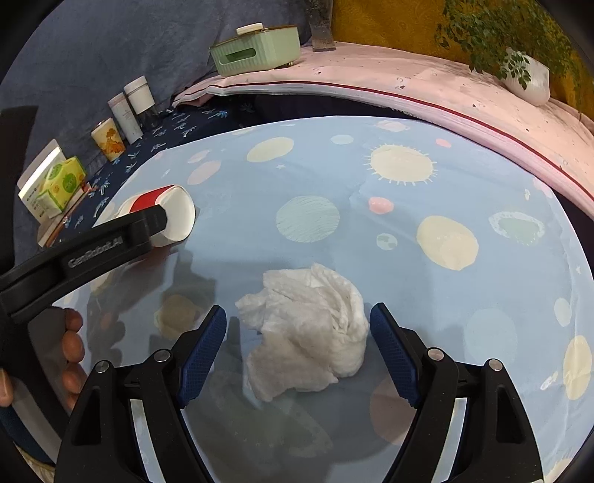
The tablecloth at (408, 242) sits 14.0 centimeters from the camera.
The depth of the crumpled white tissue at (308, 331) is 9.3 centimeters.
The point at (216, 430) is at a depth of 9.2 centimeters.
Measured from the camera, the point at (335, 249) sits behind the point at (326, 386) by 5.3 centimeters.
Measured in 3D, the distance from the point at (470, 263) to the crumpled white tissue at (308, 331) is 11.5 centimeters.
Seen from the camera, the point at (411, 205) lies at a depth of 15.7 centimeters.
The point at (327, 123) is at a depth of 25.6 centimeters.
